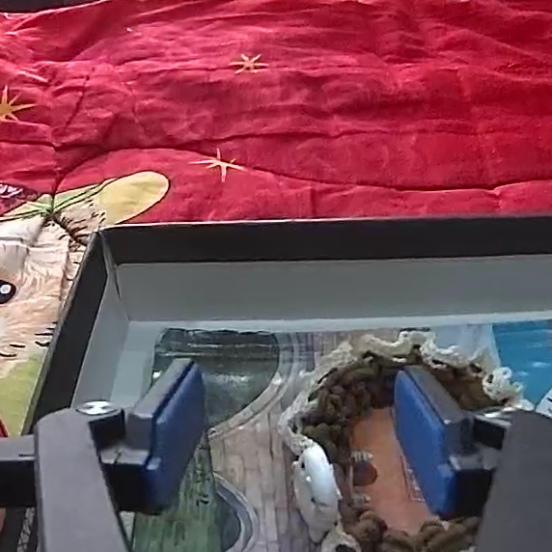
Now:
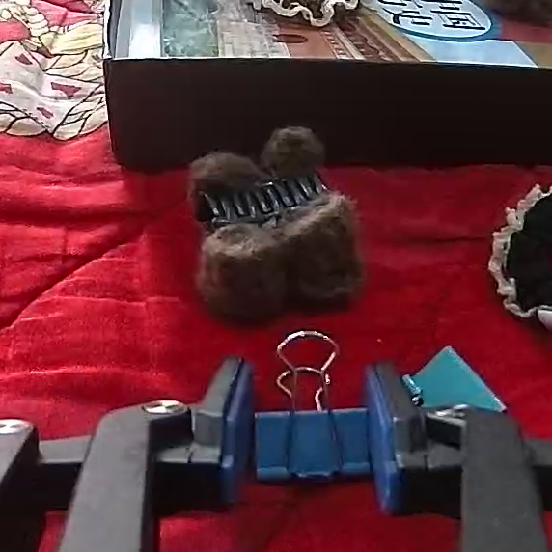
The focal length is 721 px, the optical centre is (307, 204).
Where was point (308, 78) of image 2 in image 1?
out of view
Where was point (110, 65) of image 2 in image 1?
out of view
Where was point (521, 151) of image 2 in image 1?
out of view
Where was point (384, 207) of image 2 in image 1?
out of view
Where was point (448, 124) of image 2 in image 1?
out of view
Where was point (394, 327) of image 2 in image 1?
out of view
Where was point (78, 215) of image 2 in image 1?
out of view
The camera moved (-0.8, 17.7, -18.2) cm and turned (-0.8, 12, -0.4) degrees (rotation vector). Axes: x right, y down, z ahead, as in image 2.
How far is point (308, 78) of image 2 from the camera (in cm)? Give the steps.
Same point in image 1: out of view, so can't triangulate
Depth by eye ~ 23.1 cm
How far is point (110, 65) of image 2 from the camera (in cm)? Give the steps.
Same point in image 1: out of view, so can't triangulate
Depth by eye ~ 21.6 cm
